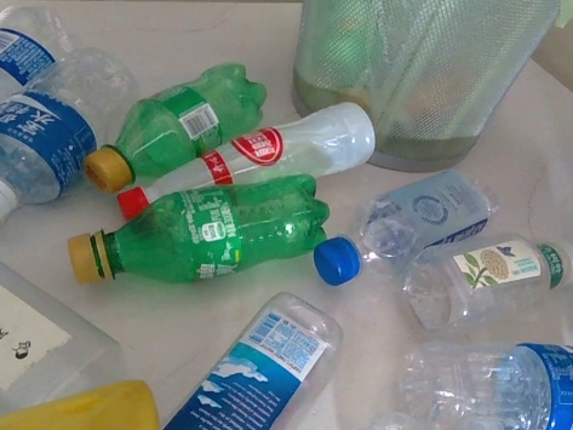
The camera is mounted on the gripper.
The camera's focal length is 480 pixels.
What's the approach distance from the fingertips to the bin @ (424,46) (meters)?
0.322 m
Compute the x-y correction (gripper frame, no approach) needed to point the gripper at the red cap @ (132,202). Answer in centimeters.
15.6 cm left and 5.2 cm down
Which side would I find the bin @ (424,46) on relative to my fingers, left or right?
right
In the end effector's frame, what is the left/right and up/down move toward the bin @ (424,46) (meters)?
0.047 m right and 0.039 m up
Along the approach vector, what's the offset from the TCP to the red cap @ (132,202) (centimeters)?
22.7 cm
